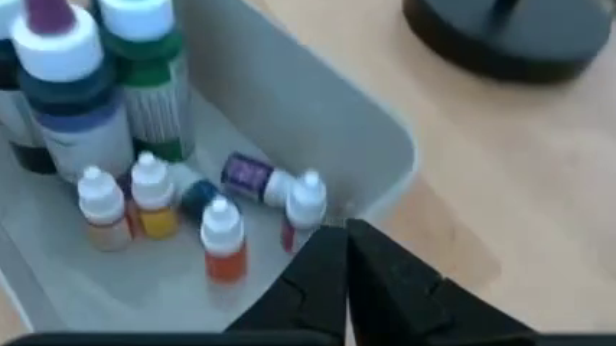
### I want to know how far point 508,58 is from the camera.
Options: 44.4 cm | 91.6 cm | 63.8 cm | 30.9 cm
30.9 cm

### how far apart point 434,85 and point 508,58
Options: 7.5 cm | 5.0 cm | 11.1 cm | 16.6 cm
5.0 cm

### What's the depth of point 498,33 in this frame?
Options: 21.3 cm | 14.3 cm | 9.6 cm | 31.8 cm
31.8 cm

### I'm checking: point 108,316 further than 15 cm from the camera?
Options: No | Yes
Yes

